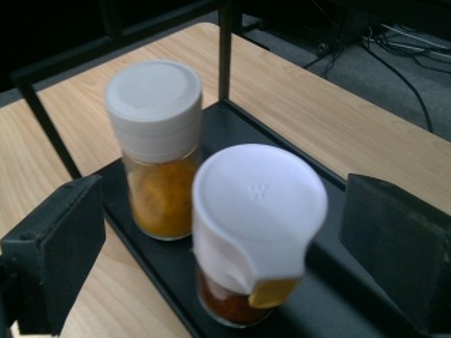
<question>Do you know how wide the white-lidded jar @ (x=154, y=89) is, in cm? No need to be exact.</question>
<answer>5</answer>
<question>From where this photo was taken, how far away is the white-lidded jar @ (x=154, y=89), in cm? No need to be exact.</question>
<answer>17</answer>
